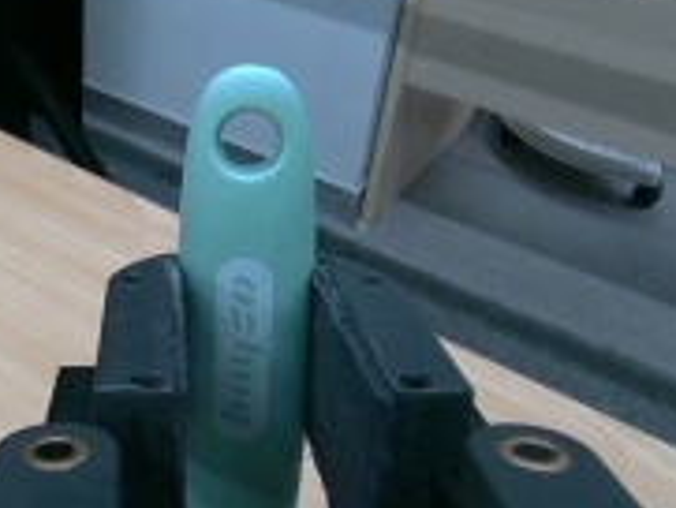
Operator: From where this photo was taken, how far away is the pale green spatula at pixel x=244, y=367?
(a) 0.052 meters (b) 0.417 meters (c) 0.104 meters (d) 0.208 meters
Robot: c
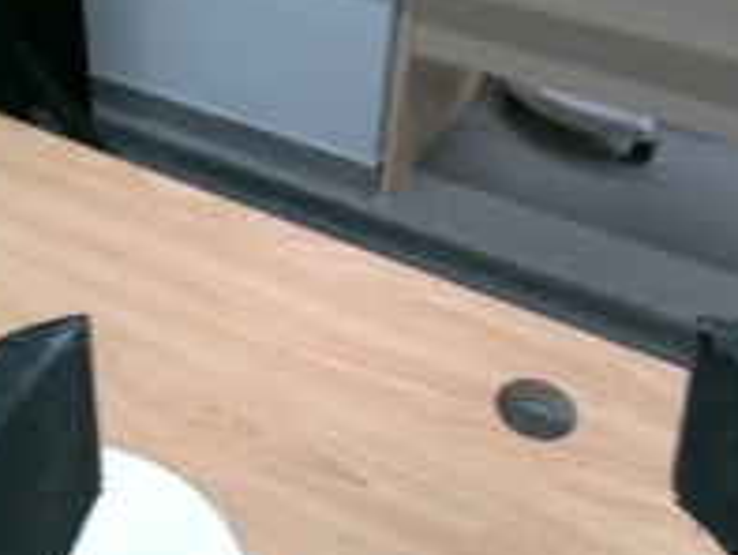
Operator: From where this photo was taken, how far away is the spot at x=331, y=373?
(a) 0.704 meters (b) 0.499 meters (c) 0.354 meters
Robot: b
